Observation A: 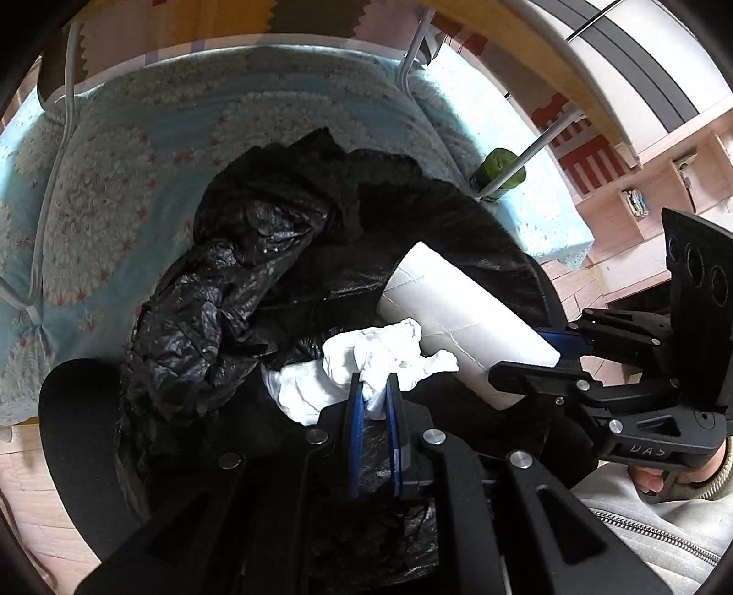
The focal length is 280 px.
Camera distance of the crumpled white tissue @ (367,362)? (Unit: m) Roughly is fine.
0.11 meters

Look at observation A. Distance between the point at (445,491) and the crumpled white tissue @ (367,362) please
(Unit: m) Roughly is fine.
0.06 meters

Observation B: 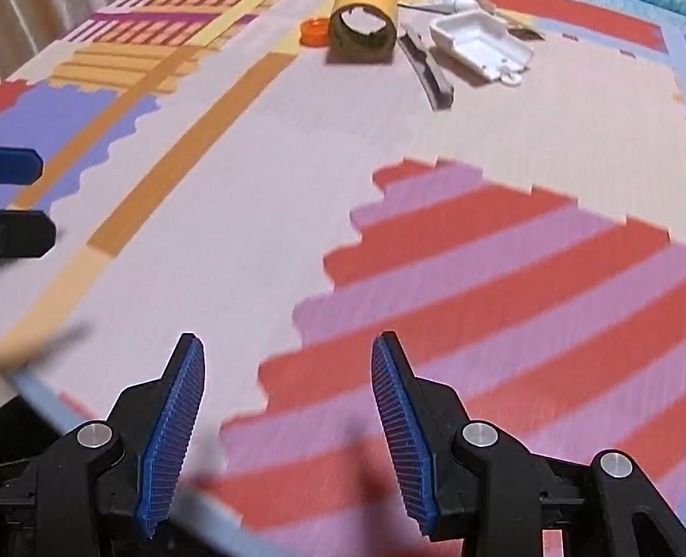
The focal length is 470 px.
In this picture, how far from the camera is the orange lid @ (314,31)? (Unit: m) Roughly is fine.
0.26 meters

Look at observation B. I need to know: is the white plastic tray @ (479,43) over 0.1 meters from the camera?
Yes

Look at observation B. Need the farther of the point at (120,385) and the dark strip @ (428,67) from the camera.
The dark strip @ (428,67)

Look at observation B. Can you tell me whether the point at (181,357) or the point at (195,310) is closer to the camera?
The point at (181,357)

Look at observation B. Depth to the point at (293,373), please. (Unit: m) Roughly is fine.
0.15 meters

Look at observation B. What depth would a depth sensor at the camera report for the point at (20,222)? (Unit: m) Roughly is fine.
0.14 meters

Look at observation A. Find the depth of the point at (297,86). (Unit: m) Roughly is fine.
0.28 meters

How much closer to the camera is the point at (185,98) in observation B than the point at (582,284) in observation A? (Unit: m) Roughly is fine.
0.98 meters

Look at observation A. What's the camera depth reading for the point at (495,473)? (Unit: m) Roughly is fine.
0.06 meters

